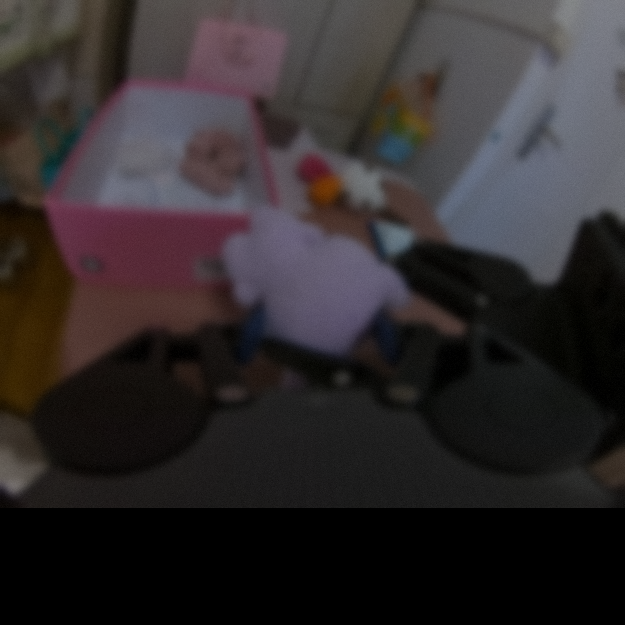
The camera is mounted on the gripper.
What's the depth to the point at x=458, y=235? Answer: That's 38.7 inches.
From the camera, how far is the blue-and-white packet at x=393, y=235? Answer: It's about 16.9 inches away.
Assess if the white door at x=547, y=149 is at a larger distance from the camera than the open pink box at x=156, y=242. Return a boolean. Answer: True
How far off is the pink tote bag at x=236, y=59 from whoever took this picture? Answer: I'd estimate 31.3 inches.
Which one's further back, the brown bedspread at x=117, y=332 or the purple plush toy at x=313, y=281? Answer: My answer is the brown bedspread.
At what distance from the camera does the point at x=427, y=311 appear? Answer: The depth is 14.6 inches.
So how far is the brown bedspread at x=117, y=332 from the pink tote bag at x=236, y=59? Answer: It's about 35.3 inches.
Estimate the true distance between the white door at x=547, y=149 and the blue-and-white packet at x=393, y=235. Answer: Around 31.4 inches, point to point.
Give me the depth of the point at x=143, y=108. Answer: The depth is 14.0 inches.
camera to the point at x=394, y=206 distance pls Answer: It's roughly 20.7 inches from the lens.
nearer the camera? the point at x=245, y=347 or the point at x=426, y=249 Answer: The point at x=245, y=347 is the nearer one.
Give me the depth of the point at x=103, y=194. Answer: Close to 11.7 inches.
